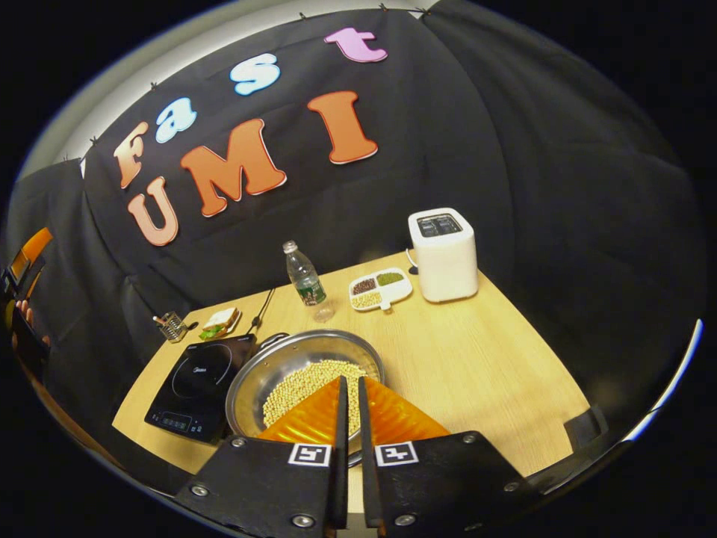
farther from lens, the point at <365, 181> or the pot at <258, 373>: point at <365, 181>
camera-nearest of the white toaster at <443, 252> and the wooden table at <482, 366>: wooden table
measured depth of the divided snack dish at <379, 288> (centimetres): 60
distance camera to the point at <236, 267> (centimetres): 85
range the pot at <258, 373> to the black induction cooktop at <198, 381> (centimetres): 18
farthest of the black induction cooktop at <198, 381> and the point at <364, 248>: point at <364, 248>
